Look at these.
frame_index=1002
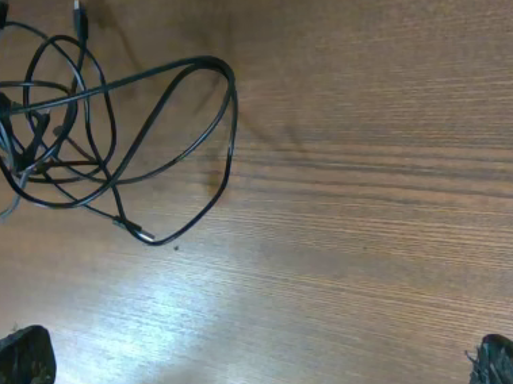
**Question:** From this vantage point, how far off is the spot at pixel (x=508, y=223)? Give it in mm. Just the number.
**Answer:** 253

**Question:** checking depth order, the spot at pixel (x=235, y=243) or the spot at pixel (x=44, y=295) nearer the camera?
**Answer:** spot at pixel (x=235, y=243)

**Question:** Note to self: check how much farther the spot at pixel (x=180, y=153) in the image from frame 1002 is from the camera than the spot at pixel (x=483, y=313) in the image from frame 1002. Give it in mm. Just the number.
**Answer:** 111

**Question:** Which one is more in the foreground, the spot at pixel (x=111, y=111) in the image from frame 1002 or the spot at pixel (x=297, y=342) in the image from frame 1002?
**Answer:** spot at pixel (x=297, y=342) in the image from frame 1002

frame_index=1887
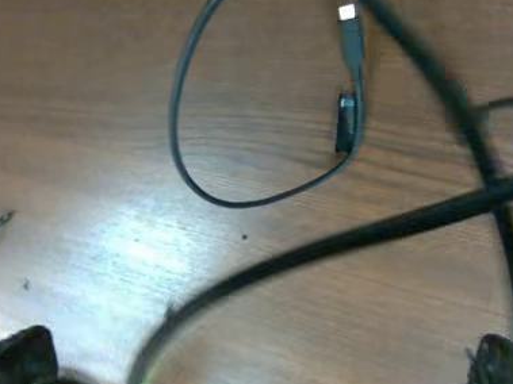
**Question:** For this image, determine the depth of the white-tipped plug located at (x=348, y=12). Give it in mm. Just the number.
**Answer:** 239

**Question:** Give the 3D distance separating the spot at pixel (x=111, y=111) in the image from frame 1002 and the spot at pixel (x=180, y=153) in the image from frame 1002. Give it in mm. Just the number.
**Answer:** 91

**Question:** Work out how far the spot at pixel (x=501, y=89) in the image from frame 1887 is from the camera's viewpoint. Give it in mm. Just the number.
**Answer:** 220

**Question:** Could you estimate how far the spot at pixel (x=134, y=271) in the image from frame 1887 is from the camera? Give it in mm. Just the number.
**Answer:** 402

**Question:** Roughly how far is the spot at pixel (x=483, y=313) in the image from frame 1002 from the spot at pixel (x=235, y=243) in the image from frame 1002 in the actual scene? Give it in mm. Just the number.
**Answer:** 187

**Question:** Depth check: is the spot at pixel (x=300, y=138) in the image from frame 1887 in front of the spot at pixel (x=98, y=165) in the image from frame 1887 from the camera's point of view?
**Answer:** Yes

